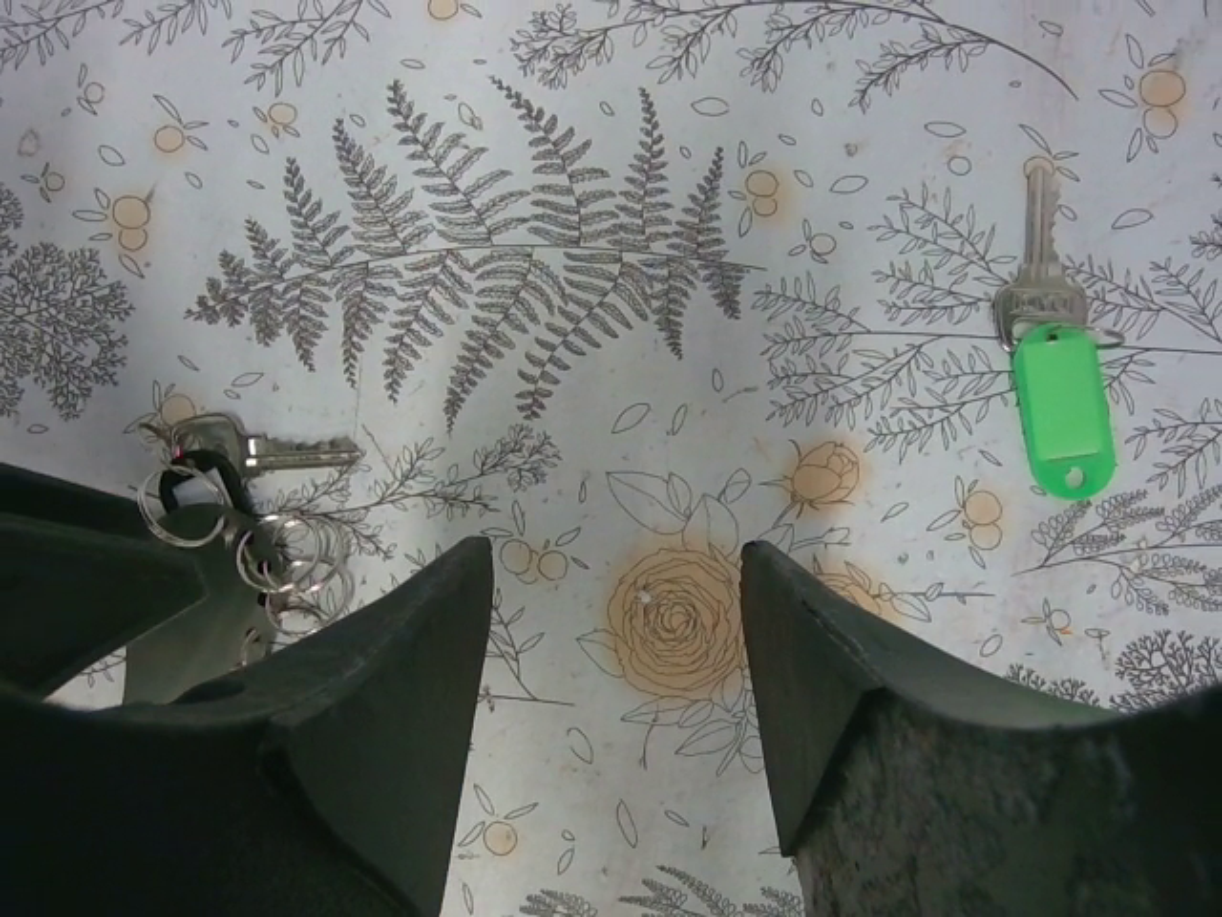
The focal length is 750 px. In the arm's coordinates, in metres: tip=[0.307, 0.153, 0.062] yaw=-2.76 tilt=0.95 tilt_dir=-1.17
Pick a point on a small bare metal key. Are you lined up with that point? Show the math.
Small bare metal key: pixel (256, 453)
Where the gripper would land, going straight down: (623, 550)
Gap right in the image ~ -0.102 m
Gap up in the image ~ 0.027 m
Image right, in the arm's axes = (cos(yaw), sin(yaw)) = (cos(-2.76), sin(-2.76)) = (-0.928, -0.372)
Image up, in the arm's axes = (-sin(yaw), cos(yaw)) = (0.372, -0.928)
Move = gap right * image right + gap up * image up = -0.102 * (-0.928, -0.372) + 0.027 * (0.372, -0.928) = (0.105, 0.013) m
Goal = tip + move = (0.307, 0.153) + (0.105, 0.013) = (0.412, 0.166) m
Length of the move = sqrt(0.105**2 + 0.013**2) = 0.106 m
Lined up (within 0.02 m)? 0.106 >= 0.02, so no
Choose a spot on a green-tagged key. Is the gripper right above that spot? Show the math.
Green-tagged key: pixel (1062, 400)
Where the gripper would land, going straight down: (623, 550)
Gap right in the image ~ 0.120 m
Gap up in the image ~ 0.040 m
Image right, in the arm's axes = (cos(yaw), sin(yaw)) = (cos(-2.76), sin(-2.76)) = (-0.928, -0.372)
Image up, in the arm's axes = (-sin(yaw), cos(yaw)) = (0.372, -0.928)
Move = gap right * image right + gap up * image up = 0.120 * (-0.928, -0.372) + 0.040 * (0.372, -0.928) = (-0.096, -0.082) m
Goal = tip + move = (0.307, 0.153) + (-0.096, -0.082) = (0.211, 0.071) m
Length of the move = sqrt((-0.096)**2 + (-0.082)**2) = 0.126 m
Lined up (within 0.02 m)? 0.126 >= 0.02, so no
